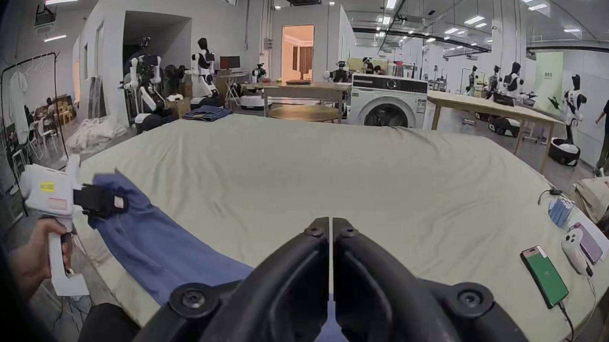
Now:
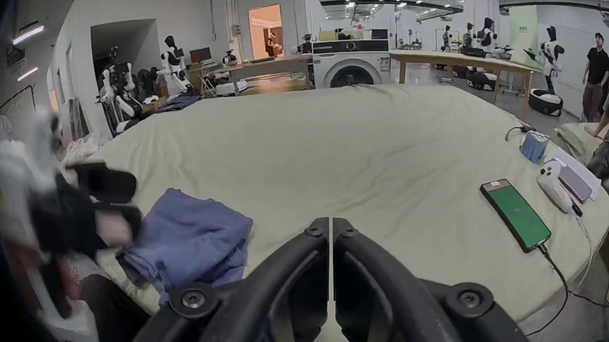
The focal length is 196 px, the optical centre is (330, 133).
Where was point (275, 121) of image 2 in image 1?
[322, 161]
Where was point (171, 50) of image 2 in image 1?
[203, 52]
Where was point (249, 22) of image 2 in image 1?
[281, 38]
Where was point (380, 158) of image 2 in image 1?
[438, 221]
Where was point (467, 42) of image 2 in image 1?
[492, 85]
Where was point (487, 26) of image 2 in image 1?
[514, 71]
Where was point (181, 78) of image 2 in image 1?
[208, 82]
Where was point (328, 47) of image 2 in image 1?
[369, 81]
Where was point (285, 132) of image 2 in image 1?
[337, 178]
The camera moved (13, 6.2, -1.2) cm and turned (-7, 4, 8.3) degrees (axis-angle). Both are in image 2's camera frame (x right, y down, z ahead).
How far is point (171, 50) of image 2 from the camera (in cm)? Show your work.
Same point in image 1: (203, 52)
Lens distortion: too large to triangulate
Depth by eye ~ 268.9 cm
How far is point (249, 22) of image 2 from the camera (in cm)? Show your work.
Same point in image 1: (281, 38)
Lens distortion: too large to triangulate
Depth by eye ~ 547.9 cm
